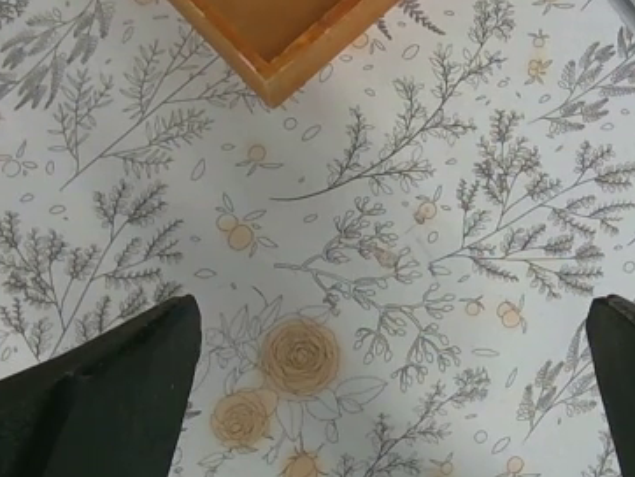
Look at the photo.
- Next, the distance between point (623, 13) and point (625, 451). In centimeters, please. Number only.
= 30.8
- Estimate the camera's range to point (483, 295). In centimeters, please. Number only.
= 34.2
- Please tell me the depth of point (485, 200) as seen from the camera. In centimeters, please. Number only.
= 34.5
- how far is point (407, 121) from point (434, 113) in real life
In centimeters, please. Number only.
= 1.4
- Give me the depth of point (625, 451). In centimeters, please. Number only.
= 12.3
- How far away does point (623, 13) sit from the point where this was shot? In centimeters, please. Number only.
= 35.9
